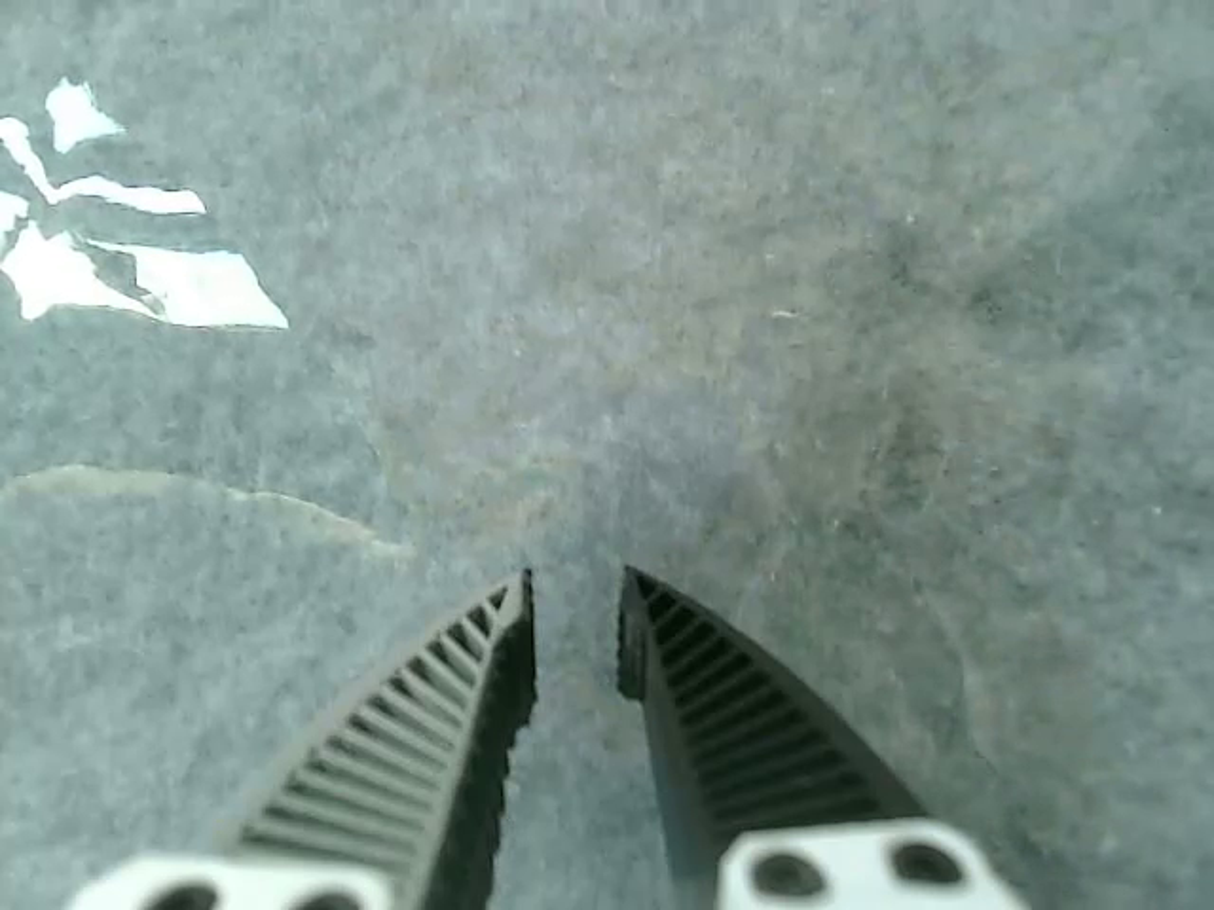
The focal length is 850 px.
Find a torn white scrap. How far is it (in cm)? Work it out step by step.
Location: (143, 275)
Endpoints: (186, 326), (192, 252)
Apparent size = √((192 - 186)² + (326 - 252)²) = 74 px
Physical size ≈ 1.6 cm
Distance from the camera = focal length · physical size / apparent size = 850 · 1.6 / 74 = 18.4 cm
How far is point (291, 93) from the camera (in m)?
0.186
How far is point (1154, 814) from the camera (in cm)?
14.5
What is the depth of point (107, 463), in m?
0.165
